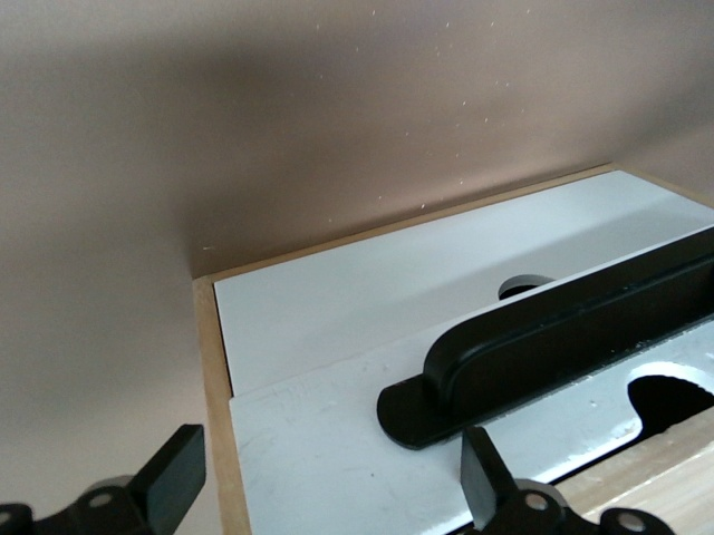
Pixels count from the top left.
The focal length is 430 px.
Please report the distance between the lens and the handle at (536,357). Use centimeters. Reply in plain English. The estimated depth of the handle at (536,357) from the camera is 18.2 cm.
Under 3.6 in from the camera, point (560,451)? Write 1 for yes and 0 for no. 0
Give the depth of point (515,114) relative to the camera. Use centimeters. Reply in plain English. In camera coordinates, point (515,114) has a depth of 30.7 cm.
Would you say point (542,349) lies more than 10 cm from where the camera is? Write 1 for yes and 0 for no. 1
